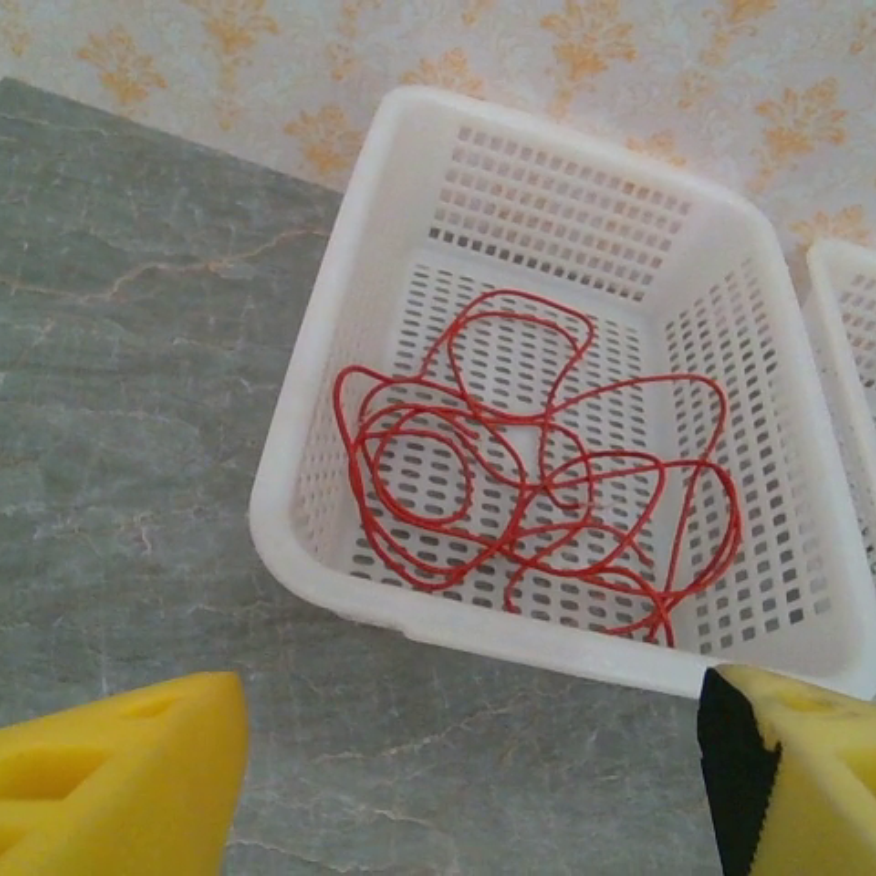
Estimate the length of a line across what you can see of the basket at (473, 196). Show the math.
True size ≈ 26.4 cm
Opposite edges: (302, 329), (844, 484)
Size in the image = √((844 - 302)² + (484 - 329)²) = 564 px
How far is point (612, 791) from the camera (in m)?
0.336
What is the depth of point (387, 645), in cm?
34.4
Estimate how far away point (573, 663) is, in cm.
25.2
